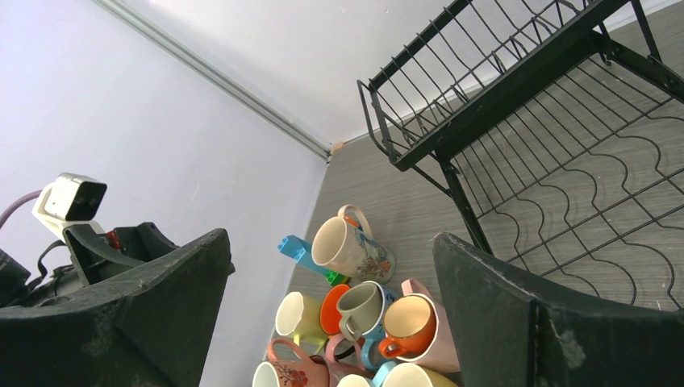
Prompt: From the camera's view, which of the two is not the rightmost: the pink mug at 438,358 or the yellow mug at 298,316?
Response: the yellow mug

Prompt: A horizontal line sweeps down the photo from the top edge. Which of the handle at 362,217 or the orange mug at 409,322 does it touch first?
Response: the handle

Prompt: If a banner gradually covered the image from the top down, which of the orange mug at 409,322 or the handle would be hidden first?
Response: the handle

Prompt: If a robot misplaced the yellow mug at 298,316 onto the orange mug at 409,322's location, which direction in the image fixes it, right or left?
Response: left

